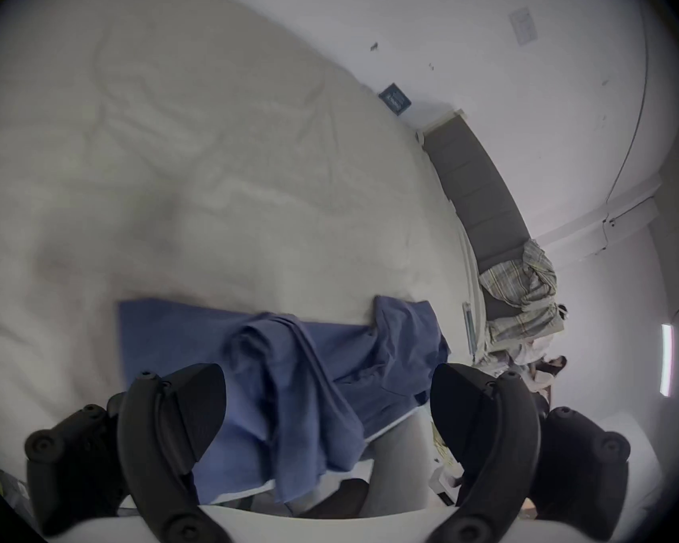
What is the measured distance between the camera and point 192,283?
0.521 feet

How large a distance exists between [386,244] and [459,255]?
0.52 meters

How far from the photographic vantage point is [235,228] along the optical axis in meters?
0.20

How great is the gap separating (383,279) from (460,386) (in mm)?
292

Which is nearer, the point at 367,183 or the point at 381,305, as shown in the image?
the point at 381,305

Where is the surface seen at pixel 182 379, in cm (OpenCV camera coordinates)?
(-5.7, 4.1, 6.4)

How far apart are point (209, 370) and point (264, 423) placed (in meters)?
0.11

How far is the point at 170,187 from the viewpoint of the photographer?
15.6cm

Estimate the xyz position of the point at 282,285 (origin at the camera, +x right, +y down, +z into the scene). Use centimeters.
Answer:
(-5.7, 1.4, 22.4)

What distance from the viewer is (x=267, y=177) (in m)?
0.24

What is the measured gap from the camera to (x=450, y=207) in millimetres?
918

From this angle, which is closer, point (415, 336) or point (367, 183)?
point (415, 336)

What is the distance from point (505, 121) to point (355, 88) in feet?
3.82

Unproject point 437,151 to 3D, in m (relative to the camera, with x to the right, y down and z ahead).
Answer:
(0.528, -0.620, 1.021)

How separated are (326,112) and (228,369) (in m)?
0.49

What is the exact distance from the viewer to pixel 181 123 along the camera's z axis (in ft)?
0.55

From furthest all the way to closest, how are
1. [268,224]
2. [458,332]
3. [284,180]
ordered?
[458,332] → [284,180] → [268,224]

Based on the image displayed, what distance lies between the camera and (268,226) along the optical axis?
0.751 feet

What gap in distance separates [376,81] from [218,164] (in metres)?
1.07

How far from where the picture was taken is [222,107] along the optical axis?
0.697 feet

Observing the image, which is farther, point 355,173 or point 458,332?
point 458,332

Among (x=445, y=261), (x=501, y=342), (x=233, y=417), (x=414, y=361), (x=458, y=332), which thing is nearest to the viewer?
(x=233, y=417)

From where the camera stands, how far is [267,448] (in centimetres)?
14.9
